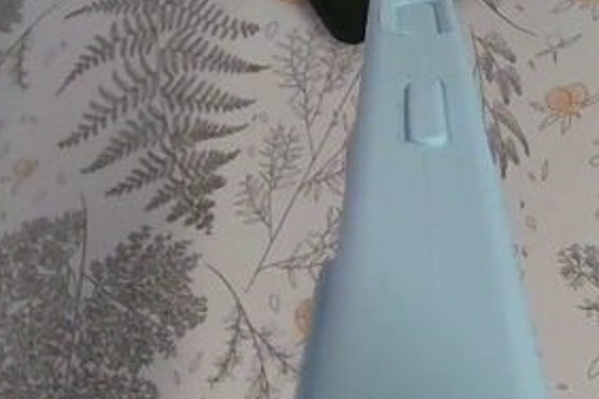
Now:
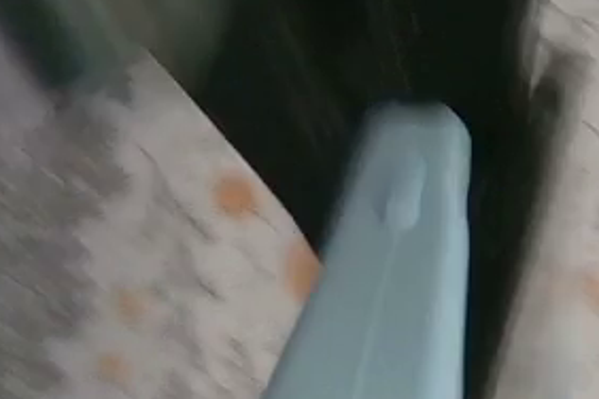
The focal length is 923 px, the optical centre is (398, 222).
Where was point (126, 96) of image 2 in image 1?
[203, 220]
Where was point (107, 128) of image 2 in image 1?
[181, 254]
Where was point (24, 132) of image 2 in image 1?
[91, 262]
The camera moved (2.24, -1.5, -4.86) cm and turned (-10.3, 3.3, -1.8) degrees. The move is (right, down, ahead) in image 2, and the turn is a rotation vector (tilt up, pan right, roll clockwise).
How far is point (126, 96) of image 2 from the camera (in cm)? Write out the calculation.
Same point in image 1: (203, 220)
Lens distortion: small
With the camera's turn undone = (203, 220) rotated by (10.3, -3.3, 1.8) degrees = (145, 44)
Disparity in y = 44 - 96 = -52 px
Pixels from centre = 44 - 222 = -178 px
Depth = (focal length × move down - pixels from centre × move ahead) / disparity = (923 × (-1.5) - (-178) × (-4.86)) / (-52) = (-1384.5 - 865.08) / (-52) = -2249.58 / (-52) = 43.3 cm
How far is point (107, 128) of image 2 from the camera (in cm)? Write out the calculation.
Same point in image 1: (181, 254)
Lens distortion: small
With the camera's turn undone = (181, 254) rotated by (10.3, -3.3, 1.8) degrees = (123, 78)
Disparity in y = 78 - 128 = -50 px
Pixels from centre = 78 - 222 = -144 px
Depth = (focal length × move down - pixels from centre × move ahead) / disparity = (923 × (-1.5) - (-144) × (-4.86)) / (-50) = (-1384.5 - 699.84) / (-50) = -2084.34 / (-50) = 41.7 cm
